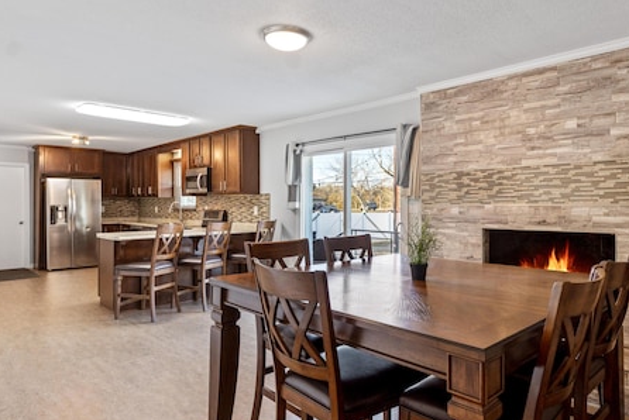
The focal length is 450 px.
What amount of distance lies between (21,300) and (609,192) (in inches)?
247

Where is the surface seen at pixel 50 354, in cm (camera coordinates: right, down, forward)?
(-205, 114, 367)

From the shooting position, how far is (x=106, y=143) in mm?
7941

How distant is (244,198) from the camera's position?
6.74 metres

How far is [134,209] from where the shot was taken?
9911 mm

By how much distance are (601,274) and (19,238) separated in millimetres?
9502

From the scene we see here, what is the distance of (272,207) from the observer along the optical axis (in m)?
6.19

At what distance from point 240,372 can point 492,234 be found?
2.24 metres

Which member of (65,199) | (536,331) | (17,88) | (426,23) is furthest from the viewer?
(65,199)

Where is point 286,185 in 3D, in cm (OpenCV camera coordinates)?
(-34, -32, 589)

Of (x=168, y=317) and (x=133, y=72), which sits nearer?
(x=133, y=72)

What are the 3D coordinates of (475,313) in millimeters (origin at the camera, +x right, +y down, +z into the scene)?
(541, 346, 1440)

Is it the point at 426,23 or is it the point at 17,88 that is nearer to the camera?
the point at 426,23

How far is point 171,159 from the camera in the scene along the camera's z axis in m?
8.06

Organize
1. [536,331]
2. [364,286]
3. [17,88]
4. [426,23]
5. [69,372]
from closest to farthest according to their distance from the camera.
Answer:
[536,331] → [364,286] → [426,23] → [69,372] → [17,88]

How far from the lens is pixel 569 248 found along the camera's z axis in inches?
125

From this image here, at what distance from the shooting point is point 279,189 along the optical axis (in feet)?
19.9

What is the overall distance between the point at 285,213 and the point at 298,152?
0.84 metres

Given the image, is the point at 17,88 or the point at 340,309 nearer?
the point at 340,309

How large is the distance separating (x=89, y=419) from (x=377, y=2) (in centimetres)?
277

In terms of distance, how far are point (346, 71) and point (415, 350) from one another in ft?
9.16

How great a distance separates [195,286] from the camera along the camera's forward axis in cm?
539

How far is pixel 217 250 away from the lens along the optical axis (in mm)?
5252
